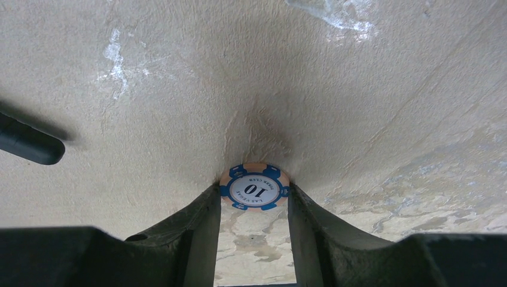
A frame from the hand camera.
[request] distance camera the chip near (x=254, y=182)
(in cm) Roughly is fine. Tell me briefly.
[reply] The distance from the camera to the chip near (x=254, y=182) is 14 cm.
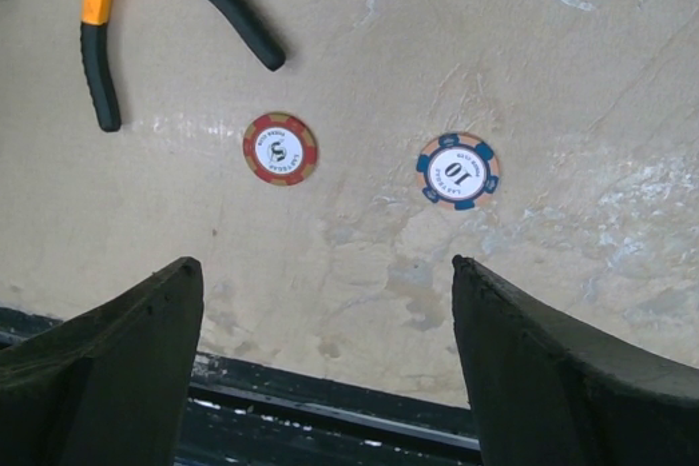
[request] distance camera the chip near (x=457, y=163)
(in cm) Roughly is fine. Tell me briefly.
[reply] The distance from the camera to the chip near (x=457, y=163) is 28 cm.
